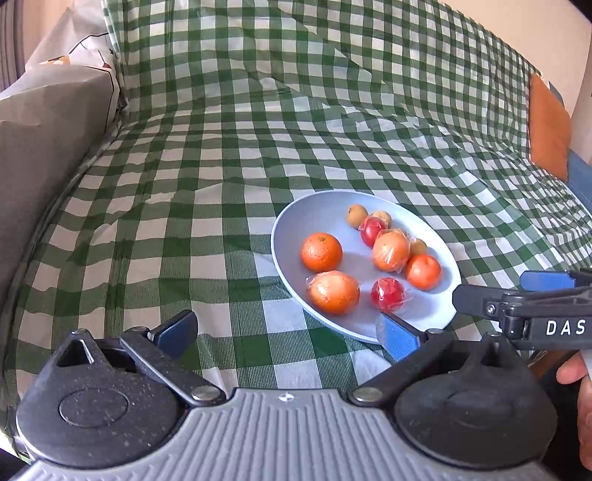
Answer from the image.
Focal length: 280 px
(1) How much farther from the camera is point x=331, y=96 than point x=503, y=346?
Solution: With point x=503, y=346 set to zero depth, point x=331, y=96 sits at 48.0 cm.
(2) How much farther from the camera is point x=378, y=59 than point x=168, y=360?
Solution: With point x=168, y=360 set to zero depth, point x=378, y=59 sits at 47.9 cm.
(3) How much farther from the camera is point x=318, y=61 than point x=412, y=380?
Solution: With point x=412, y=380 set to zero depth, point x=318, y=61 sits at 46.0 cm.
